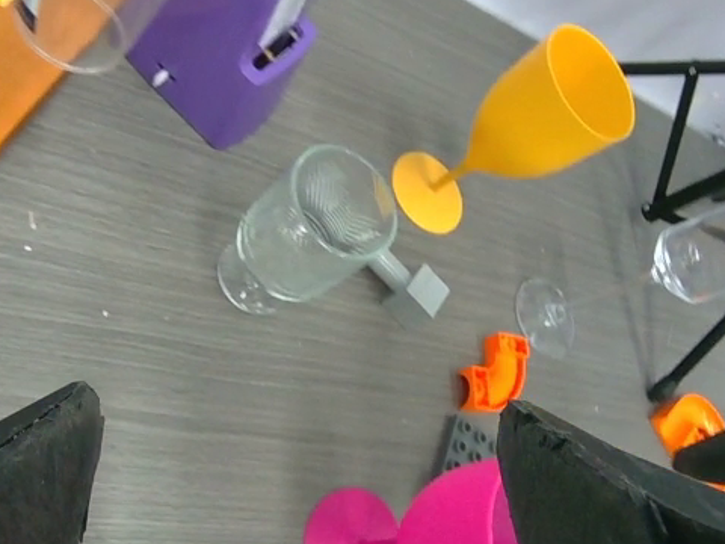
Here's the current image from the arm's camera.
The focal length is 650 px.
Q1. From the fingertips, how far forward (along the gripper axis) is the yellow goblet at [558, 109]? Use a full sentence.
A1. For the fingertips to be even with the yellow goblet at [558, 109], the arm must advance 278 millimetres.

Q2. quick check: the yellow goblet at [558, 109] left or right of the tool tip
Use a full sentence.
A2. From the hand's current position, the yellow goblet at [558, 109] is to the right.

